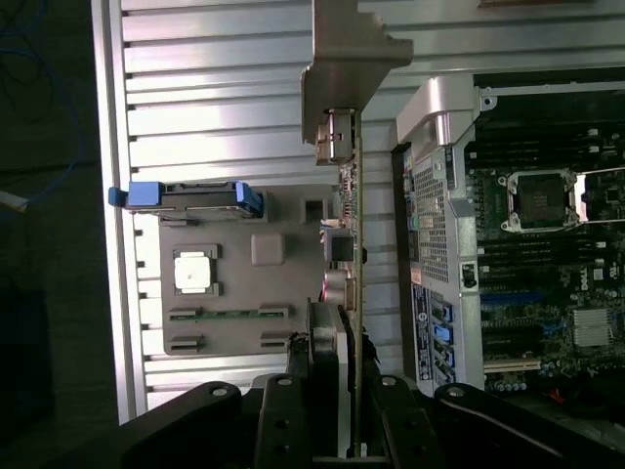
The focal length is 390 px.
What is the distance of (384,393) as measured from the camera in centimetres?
10.4

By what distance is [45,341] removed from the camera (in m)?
1.351

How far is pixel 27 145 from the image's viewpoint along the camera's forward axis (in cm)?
135.4

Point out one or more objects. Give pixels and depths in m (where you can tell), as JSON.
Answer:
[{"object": "desk", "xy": [215, 108], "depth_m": 0.486}, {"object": "gpu", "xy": [353, 210]}]

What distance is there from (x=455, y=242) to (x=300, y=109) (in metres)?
0.269

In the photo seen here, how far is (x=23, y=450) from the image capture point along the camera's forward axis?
1355 mm

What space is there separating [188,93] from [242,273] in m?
0.238

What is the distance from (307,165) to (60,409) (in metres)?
1.427

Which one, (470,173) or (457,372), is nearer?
(457,372)

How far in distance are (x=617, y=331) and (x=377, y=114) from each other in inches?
15.77

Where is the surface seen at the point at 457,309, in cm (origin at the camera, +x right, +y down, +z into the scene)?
(12.4, 6.0, 32.6)

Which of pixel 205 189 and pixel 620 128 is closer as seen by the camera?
pixel 205 189

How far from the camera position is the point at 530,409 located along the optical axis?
1.431 feet

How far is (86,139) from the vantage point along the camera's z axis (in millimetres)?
1347

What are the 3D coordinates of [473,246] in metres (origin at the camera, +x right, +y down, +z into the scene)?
(0.134, 0.006, 0.318)

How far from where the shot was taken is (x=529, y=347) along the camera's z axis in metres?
0.469

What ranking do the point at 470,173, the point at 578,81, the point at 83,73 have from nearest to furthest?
the point at 578,81
the point at 470,173
the point at 83,73

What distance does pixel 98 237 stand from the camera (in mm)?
1346
